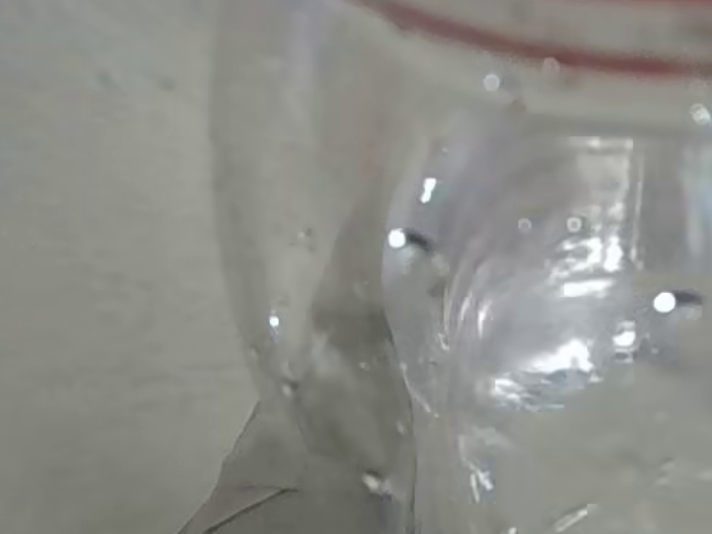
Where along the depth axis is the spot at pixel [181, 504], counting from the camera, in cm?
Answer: 27.9 cm
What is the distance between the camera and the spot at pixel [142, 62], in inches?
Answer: 12.1 in
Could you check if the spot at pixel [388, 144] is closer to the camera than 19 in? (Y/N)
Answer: Y
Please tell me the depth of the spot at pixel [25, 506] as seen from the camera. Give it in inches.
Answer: 11.4 in
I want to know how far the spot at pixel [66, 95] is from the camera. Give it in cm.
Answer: 31.0 cm
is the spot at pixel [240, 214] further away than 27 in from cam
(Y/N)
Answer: N
